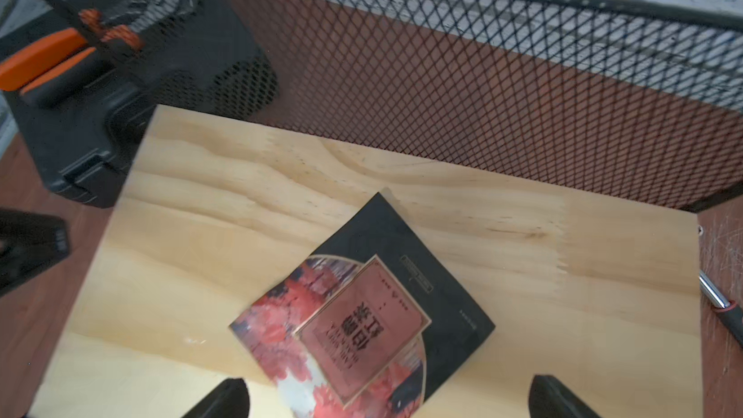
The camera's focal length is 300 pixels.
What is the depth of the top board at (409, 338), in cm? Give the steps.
Real size ~ 28.4 cm
Edge pixels: (88, 272), (702, 398)
Apparent size = sqrt((702 - 88)**2 + (398 - 272)**2) = 627 px
Distance = focal length * real size / apparent size = 300 * 28.4 / 627 = 13.6 cm
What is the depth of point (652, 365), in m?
0.131
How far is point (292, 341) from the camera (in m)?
0.134
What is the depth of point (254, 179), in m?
0.155
